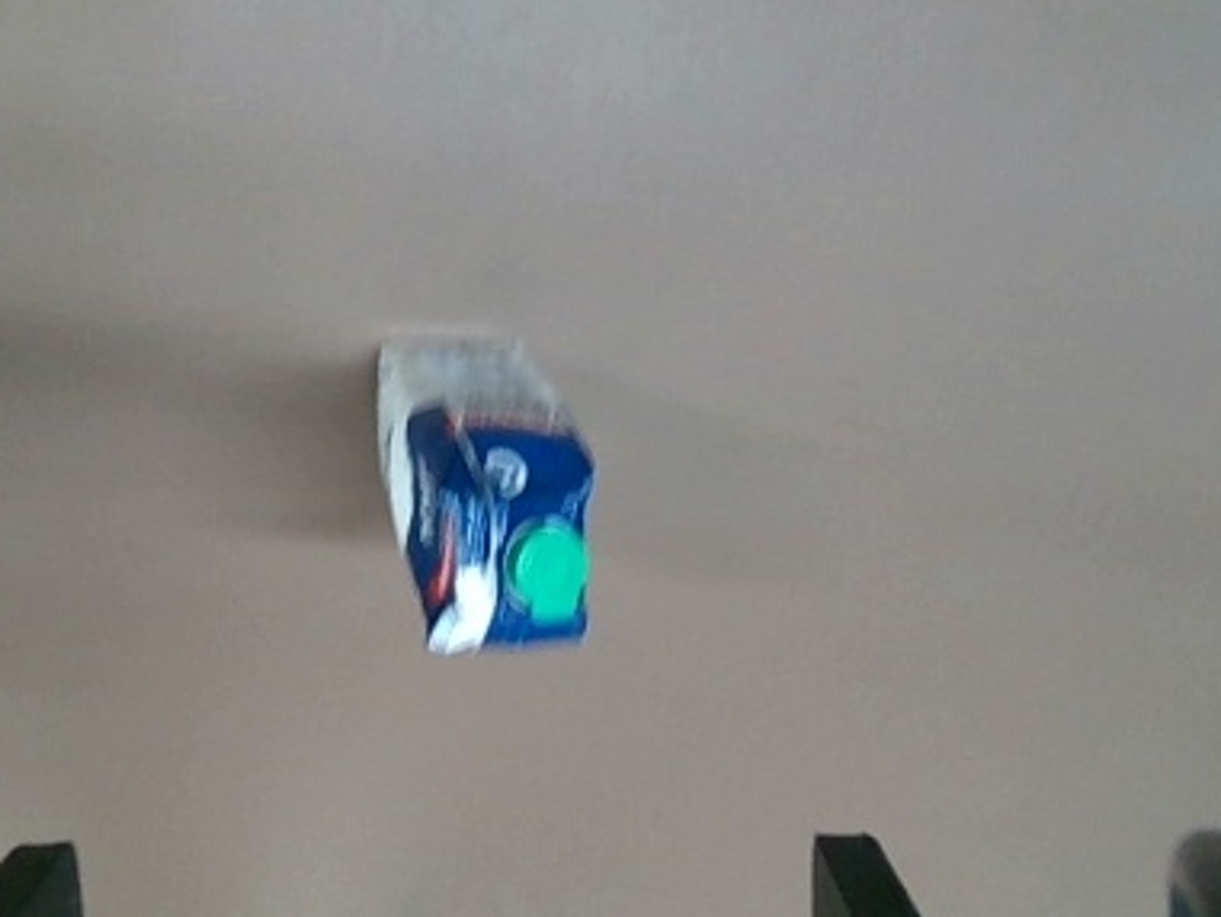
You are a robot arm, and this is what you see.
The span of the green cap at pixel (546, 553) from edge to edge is 31 millimetres.
